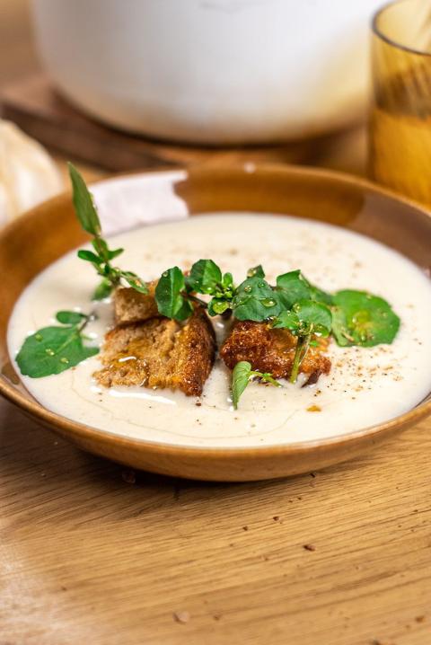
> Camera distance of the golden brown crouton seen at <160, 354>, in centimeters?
53.0 centimeters or so.
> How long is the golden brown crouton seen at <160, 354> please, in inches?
Roughly 1.7 inches at its longest.
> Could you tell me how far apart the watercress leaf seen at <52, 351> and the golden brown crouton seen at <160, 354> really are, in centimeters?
~4.5 centimeters
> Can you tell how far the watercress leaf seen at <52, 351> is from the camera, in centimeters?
About 54.2 centimeters.
